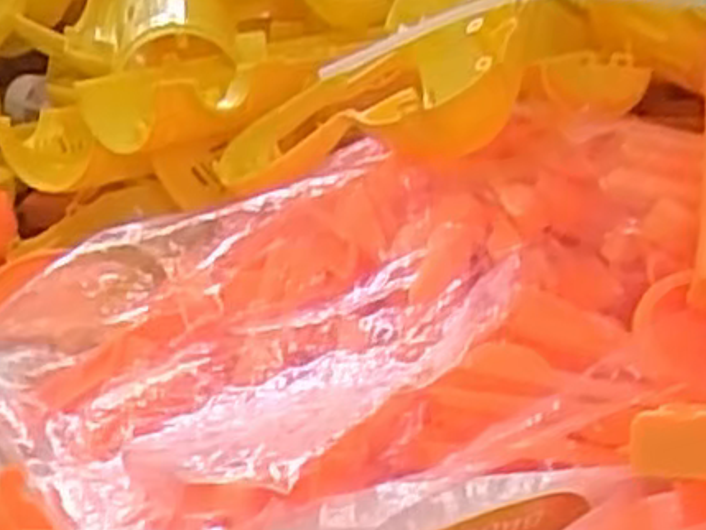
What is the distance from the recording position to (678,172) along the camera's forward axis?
1.165ft

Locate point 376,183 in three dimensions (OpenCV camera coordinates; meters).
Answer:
(0.007, -0.026, 0.375)

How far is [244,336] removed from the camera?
13.33 inches

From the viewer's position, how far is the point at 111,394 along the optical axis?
0.34 meters

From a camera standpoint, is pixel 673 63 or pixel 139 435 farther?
pixel 673 63

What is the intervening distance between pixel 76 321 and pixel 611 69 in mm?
202

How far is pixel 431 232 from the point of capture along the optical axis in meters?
0.35

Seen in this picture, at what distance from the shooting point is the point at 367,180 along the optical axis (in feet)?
1.23

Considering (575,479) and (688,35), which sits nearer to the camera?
(575,479)

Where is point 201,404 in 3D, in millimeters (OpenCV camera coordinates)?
(-43, 40, 328)

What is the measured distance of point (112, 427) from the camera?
1.078 ft

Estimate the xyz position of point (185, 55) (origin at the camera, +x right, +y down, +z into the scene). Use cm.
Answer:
(-7.3, -9.2, 50.3)

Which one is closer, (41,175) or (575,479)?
(575,479)

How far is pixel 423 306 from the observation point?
0.33 m

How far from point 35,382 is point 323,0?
9.59 inches

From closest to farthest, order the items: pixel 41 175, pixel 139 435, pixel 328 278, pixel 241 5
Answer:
pixel 139 435 → pixel 328 278 → pixel 41 175 → pixel 241 5

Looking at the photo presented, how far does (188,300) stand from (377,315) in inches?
2.48

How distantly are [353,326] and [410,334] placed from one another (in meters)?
0.02

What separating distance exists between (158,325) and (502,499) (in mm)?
124

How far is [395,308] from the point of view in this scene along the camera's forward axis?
0.33 m

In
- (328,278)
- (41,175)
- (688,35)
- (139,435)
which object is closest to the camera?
(139,435)

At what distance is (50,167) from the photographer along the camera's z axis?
19.15 inches

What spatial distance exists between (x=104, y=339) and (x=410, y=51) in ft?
0.53
